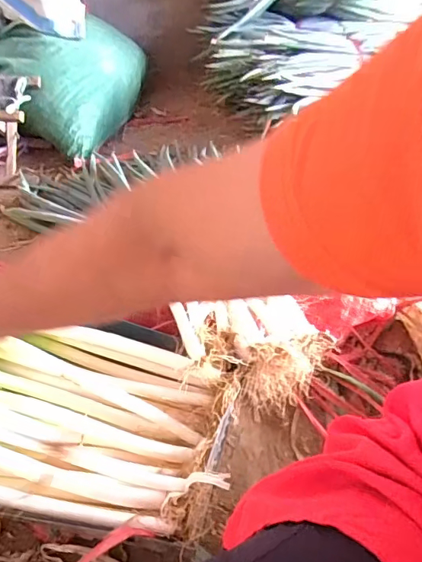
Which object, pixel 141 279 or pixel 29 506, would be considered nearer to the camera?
pixel 141 279

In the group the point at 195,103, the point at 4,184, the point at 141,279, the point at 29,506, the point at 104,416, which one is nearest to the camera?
the point at 141,279

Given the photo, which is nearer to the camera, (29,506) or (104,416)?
(29,506)

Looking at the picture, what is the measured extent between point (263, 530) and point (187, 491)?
257 millimetres

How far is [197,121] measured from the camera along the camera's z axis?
5.521ft

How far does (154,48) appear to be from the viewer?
1750mm

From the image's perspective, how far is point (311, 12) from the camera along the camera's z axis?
159.5 centimetres

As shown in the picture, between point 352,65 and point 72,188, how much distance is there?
796 mm

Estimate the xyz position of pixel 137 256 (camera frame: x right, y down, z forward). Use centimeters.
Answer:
(-4.7, -1.4, 28.5)

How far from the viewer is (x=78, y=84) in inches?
55.36

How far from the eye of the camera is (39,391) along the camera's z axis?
2.059ft

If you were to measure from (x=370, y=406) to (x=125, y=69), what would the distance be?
1322mm

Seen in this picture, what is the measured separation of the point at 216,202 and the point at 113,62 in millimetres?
1469

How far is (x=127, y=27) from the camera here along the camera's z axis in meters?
1.734

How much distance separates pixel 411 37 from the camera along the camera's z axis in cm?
18.5

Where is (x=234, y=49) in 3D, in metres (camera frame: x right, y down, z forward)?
(0.058, -0.693, 1.548)

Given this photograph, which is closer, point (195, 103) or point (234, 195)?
point (234, 195)

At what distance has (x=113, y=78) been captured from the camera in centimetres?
151.2

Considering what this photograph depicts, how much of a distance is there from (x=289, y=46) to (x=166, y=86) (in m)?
0.625

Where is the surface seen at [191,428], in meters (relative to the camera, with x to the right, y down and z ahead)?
(-0.029, 0.212, 0.626)

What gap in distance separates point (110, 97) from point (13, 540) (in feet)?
4.211

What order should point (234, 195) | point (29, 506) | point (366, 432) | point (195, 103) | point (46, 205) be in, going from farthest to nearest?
1. point (195, 103)
2. point (46, 205)
3. point (29, 506)
4. point (366, 432)
5. point (234, 195)

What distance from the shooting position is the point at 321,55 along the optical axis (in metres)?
1.324
